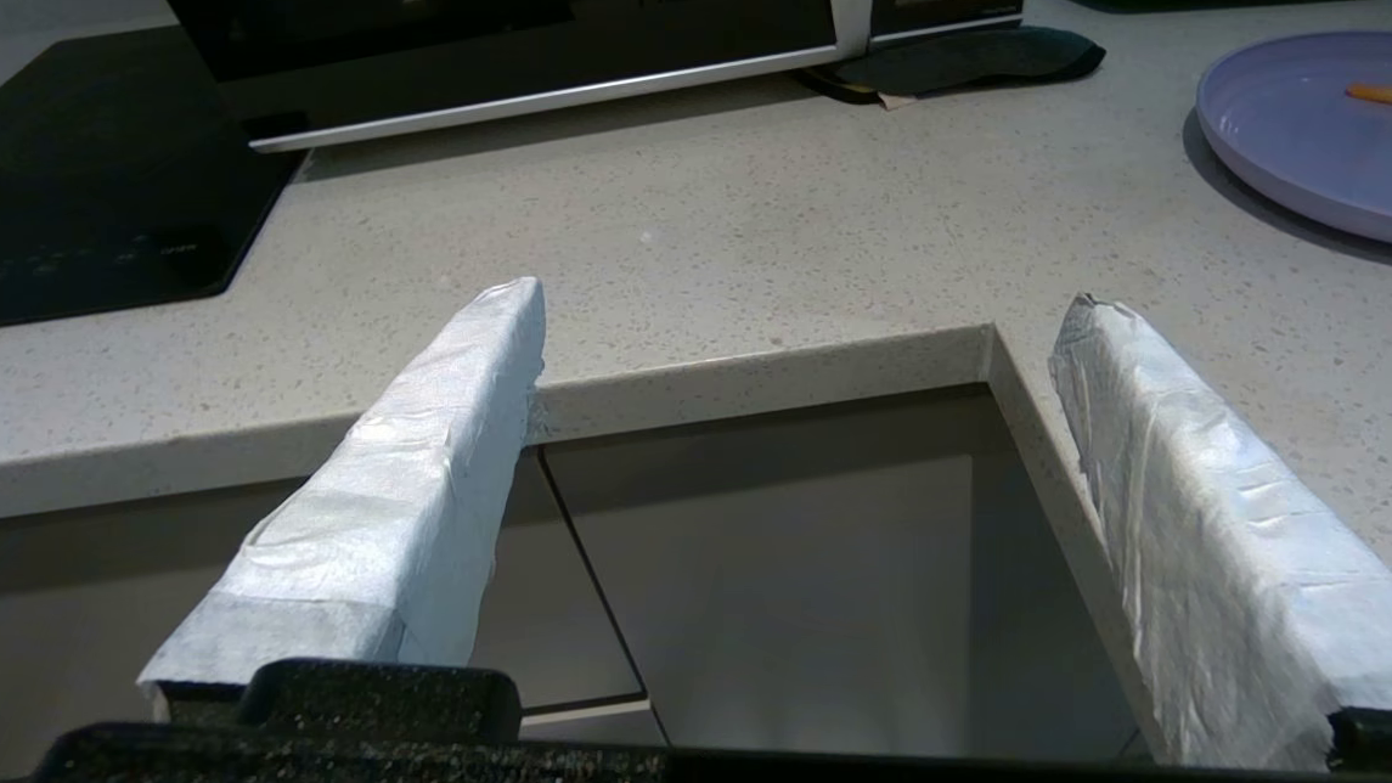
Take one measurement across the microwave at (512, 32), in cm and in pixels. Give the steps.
Real span ~ 42.8 cm
Edges: (187, 32), (934, 32)
Span in the image = 934 - 187 = 747 px
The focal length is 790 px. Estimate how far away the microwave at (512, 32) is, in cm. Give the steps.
Depth = focal length * real span / span in the image = 790 * 42.8 / 747 = 45.3 cm
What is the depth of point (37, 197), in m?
0.546
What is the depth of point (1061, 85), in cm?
47.1
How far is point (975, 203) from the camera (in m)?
0.399
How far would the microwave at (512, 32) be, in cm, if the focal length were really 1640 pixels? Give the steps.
Depth = focal length * real span / span in the image = 1640 * 42.8 / 747 = 94.0 cm
